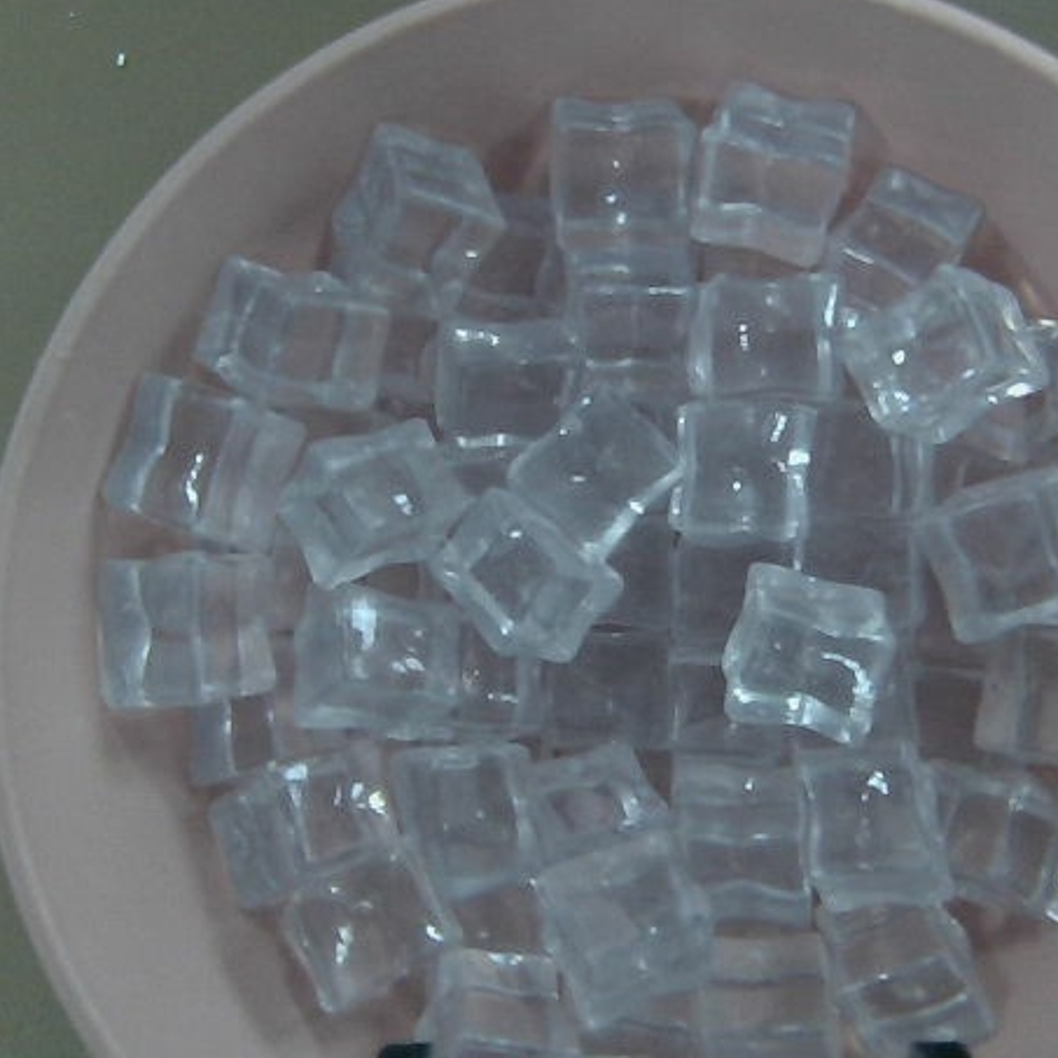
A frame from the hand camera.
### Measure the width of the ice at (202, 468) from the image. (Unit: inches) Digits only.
1.0

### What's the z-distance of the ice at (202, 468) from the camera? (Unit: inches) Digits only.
7.0

